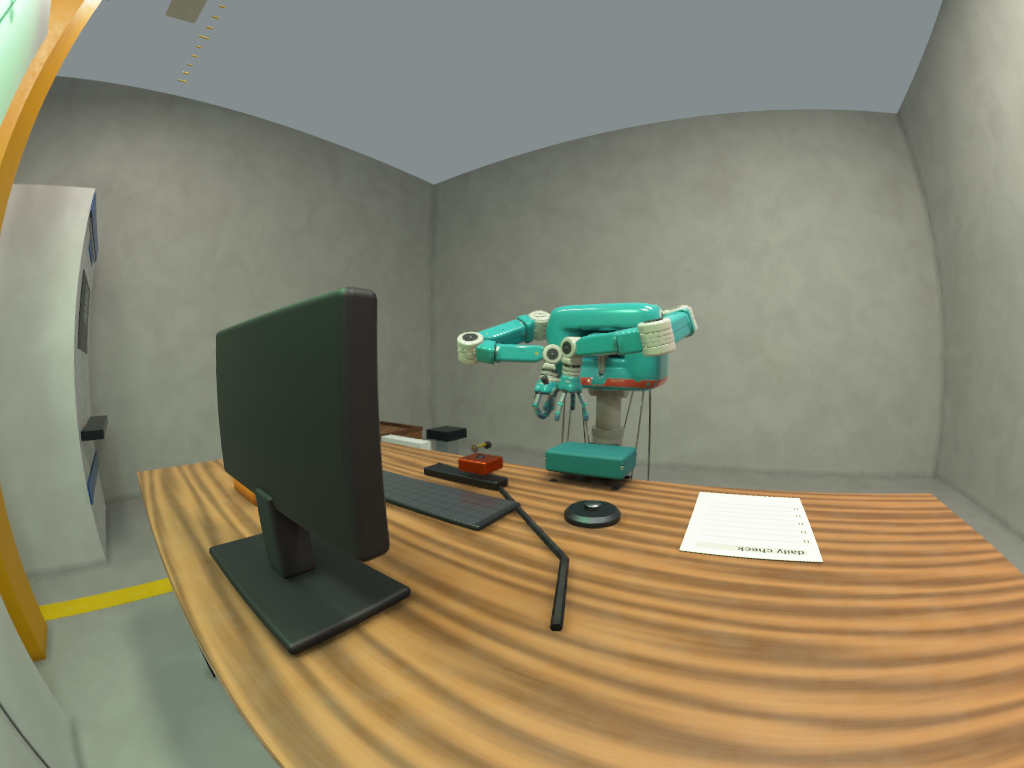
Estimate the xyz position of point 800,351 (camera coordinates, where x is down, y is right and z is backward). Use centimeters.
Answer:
(-32.2, 285.7, -311.4)

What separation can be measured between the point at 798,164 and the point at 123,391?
22.753 ft

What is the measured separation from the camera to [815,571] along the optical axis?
16.83 inches

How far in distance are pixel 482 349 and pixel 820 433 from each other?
3.660m

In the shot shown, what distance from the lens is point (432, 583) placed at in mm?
516

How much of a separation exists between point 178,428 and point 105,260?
1.742 m

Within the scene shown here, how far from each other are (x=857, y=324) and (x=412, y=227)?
5727mm

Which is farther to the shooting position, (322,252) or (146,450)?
(322,252)

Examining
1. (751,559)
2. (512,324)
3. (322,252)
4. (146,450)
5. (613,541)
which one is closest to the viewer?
(751,559)

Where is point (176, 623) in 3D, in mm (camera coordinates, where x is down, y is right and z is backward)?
(1083, -1517, -1048)

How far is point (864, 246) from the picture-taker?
260.5cm

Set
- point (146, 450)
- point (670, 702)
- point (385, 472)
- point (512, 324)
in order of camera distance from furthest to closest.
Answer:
point (146, 450) → point (512, 324) → point (385, 472) → point (670, 702)

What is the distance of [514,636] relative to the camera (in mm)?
396

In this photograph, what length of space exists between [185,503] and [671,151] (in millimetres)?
4920

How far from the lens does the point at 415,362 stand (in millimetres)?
5437

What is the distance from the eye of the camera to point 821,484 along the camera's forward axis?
275.4 centimetres

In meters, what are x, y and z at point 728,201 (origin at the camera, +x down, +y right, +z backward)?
(-1.935, 2.295, -3.374)

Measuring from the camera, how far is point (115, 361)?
7.021 feet

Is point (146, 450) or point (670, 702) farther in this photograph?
point (146, 450)

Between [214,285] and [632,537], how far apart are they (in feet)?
13.476

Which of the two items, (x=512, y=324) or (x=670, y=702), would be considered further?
(x=512, y=324)

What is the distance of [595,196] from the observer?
164.86 inches

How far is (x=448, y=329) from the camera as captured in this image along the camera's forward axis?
5488 mm
